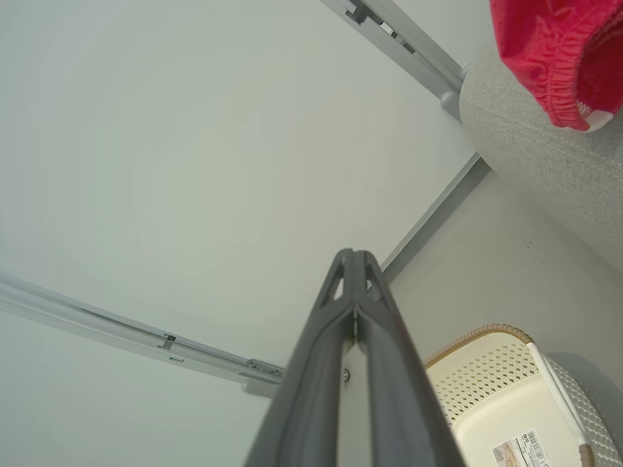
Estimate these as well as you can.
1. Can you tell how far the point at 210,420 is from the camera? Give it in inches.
32.2 in or so.
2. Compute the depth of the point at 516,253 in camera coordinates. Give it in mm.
About 590 mm from the camera.
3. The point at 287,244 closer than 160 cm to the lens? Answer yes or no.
Yes.
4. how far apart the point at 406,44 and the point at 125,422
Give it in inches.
Approximately 39.9 in.
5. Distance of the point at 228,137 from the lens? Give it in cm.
Maybe 72.4 cm.
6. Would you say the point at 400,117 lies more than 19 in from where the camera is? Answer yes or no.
Yes.
